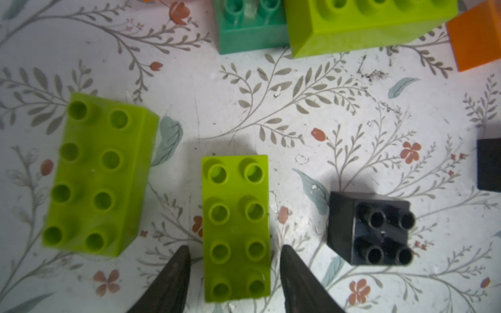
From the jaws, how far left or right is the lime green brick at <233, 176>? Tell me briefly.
Estimate: 2 mm to the left.
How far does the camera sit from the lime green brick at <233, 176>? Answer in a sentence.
I'd estimate 79 mm.
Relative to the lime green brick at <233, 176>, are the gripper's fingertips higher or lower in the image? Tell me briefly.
The gripper's fingertips are lower in the image.
